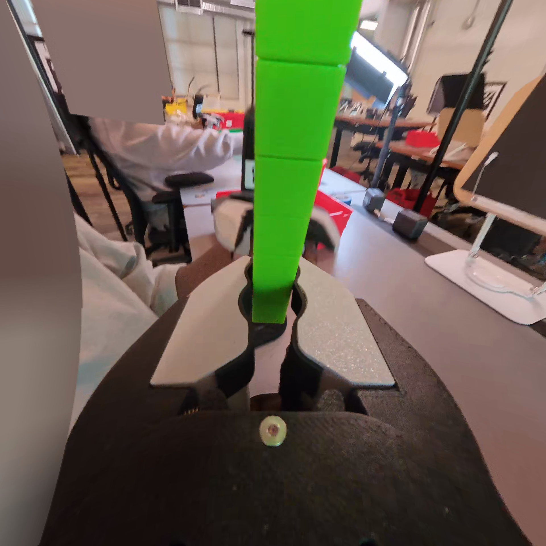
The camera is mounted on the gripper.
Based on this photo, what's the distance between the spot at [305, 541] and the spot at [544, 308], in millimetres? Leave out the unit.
687
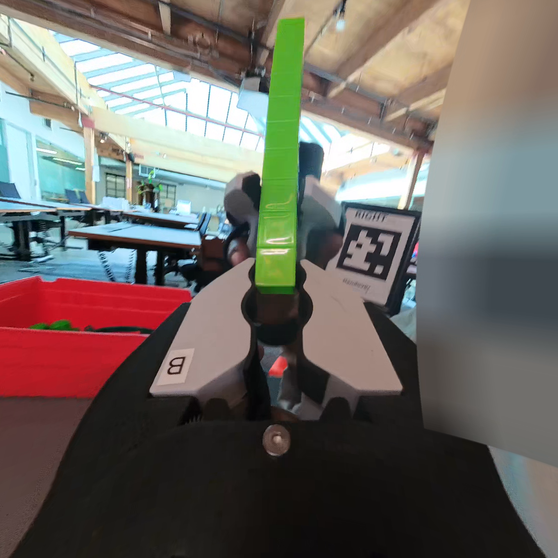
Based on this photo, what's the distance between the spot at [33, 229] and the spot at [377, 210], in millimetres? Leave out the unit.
4552
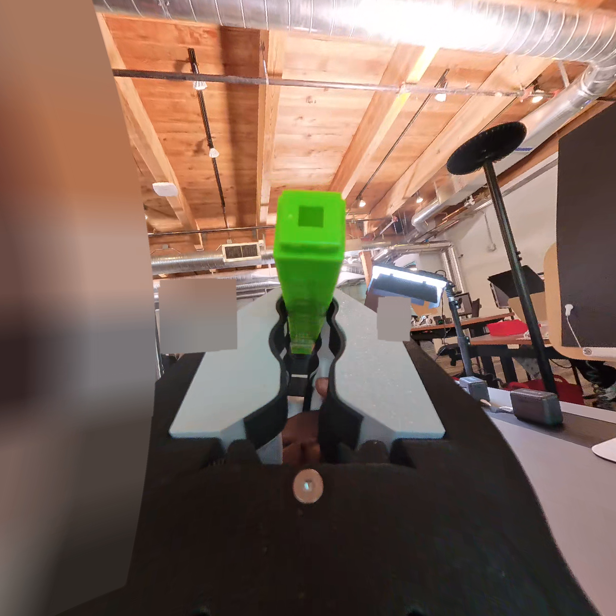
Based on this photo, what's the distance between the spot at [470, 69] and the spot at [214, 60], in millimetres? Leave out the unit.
2580
